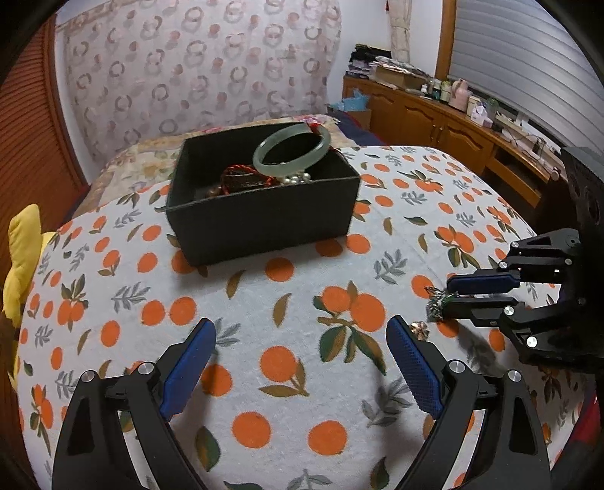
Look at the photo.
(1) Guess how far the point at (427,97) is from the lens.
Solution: Roughly 47.6 in.
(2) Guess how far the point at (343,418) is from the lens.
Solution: Roughly 4.0 in.
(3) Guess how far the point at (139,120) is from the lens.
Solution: Roughly 50.9 in.
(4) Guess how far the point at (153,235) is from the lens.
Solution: Roughly 7.2 in.
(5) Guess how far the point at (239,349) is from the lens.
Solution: Roughly 5.0 in.
